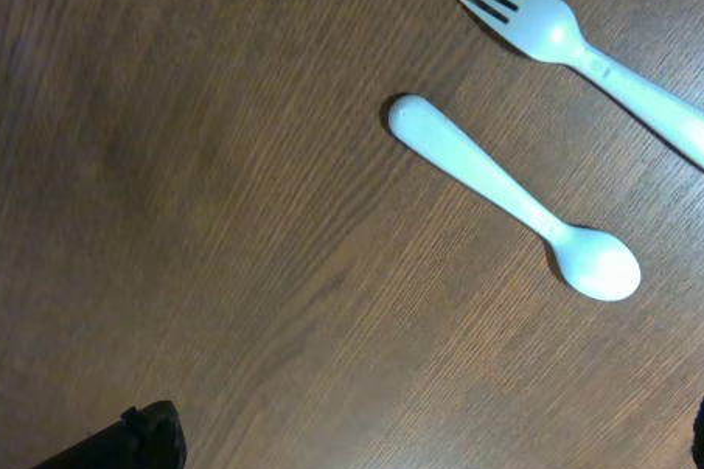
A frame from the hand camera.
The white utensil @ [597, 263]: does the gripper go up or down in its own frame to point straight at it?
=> down
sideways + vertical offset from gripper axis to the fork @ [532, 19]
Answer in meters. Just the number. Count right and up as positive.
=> +0.045, +0.070
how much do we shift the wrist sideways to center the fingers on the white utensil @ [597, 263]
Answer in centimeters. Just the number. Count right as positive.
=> +8.7
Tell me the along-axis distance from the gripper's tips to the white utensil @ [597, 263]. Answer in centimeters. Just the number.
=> 16.1
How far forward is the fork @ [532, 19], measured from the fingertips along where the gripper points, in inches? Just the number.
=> 6.7
